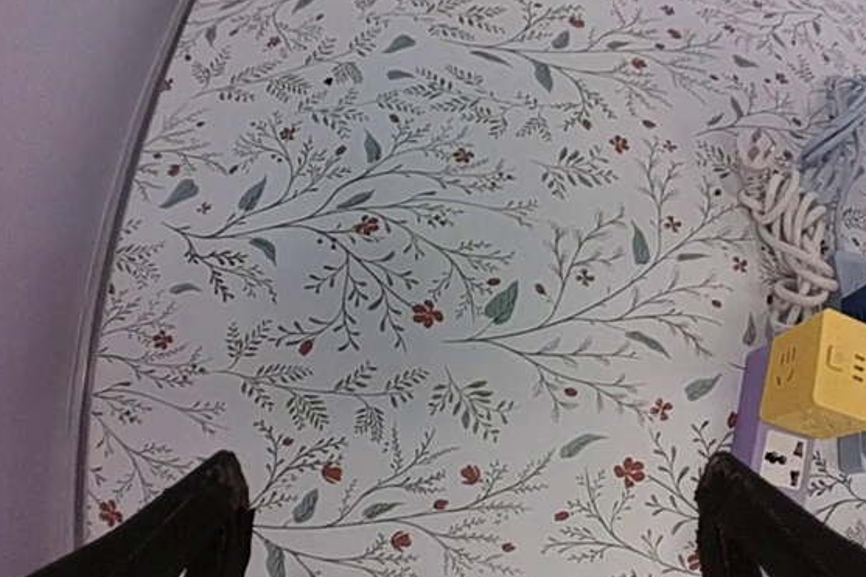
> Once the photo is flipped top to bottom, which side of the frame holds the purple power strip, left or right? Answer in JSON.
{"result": "right"}
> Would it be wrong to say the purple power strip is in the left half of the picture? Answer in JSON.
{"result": "yes"}
